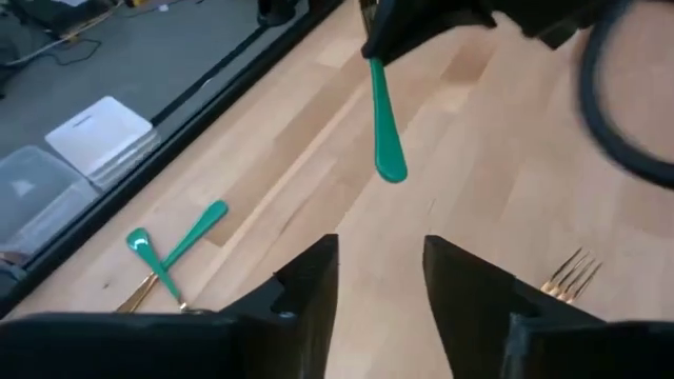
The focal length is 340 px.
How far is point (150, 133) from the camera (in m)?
1.337
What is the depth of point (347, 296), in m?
0.315
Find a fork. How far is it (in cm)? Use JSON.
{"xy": [567, 283], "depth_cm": 30.1}
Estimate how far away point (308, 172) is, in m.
0.405
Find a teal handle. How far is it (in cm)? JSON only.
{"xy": [216, 211], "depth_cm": 38.2}
